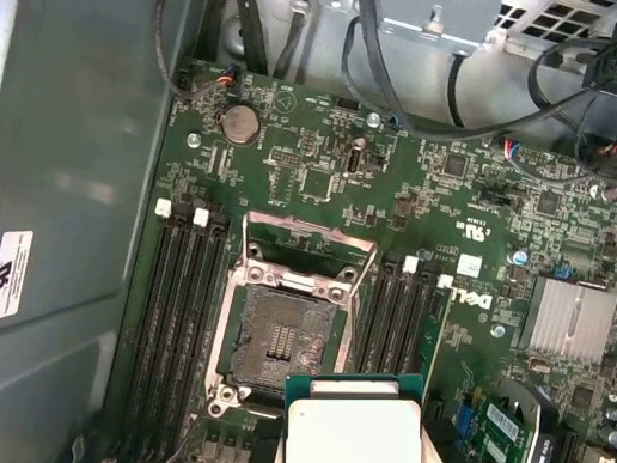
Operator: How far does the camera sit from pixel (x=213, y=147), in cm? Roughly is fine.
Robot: 27 cm.
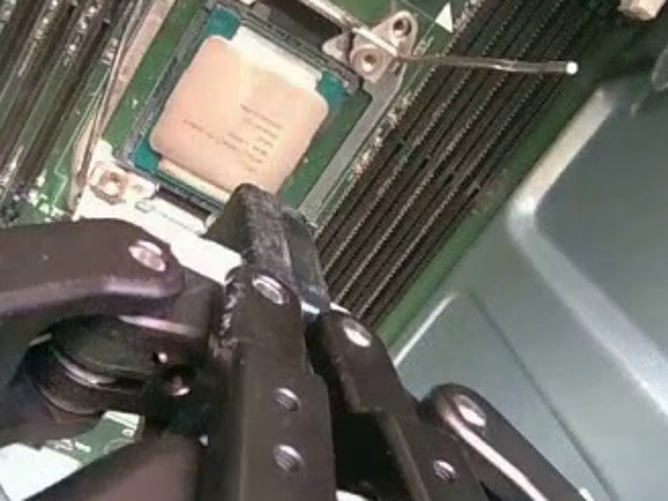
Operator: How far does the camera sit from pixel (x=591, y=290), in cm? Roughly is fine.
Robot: 23 cm.
